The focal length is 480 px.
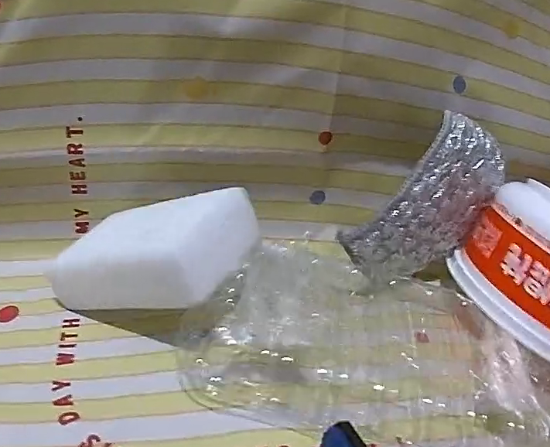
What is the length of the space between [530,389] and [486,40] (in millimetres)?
219

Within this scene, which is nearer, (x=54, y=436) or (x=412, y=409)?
(x=54, y=436)

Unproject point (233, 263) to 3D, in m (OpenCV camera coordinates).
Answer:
(-0.021, 0.020, 0.242)

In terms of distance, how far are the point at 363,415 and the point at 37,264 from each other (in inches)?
8.86

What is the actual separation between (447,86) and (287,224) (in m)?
0.148

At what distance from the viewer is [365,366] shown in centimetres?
24.4

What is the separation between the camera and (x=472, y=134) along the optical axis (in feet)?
0.959

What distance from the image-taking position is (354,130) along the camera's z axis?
0.989 feet

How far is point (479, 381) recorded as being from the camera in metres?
0.239

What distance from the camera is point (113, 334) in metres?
0.240

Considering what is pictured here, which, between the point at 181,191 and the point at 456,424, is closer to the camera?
the point at 456,424

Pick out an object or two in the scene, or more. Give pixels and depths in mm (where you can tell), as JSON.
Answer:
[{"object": "white foam block", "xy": [159, 253], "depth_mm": 226}, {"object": "crushed clear plastic container", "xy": [345, 361]}, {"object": "yellow striped cloth", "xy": [152, 21], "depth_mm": 244}]

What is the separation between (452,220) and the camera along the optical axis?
0.299 metres

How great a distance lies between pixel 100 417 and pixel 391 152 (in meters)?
0.243

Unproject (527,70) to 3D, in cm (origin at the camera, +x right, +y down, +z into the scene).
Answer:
(19.4, -11.9, 31.0)

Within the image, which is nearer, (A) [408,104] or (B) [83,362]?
(B) [83,362]

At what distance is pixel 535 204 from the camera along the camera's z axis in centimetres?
26.3

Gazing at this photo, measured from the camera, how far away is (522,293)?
25.4 cm
